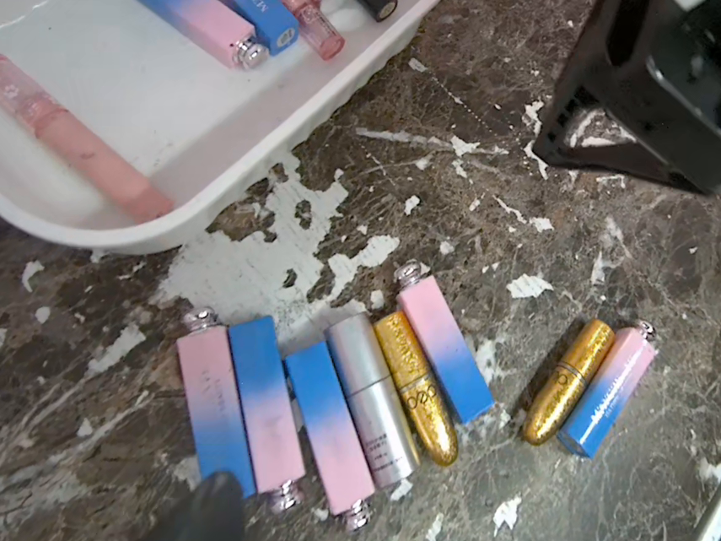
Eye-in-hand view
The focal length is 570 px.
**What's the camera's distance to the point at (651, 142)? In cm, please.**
14.2 cm

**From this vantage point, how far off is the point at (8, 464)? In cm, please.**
29.2 cm

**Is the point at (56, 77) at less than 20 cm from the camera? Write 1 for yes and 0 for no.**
0

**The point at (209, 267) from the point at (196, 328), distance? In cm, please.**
3.3 cm

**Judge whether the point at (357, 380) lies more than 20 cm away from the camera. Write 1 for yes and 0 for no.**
1

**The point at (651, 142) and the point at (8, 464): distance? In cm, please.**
28.4 cm

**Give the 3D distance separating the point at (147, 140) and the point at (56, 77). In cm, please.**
5.2 cm

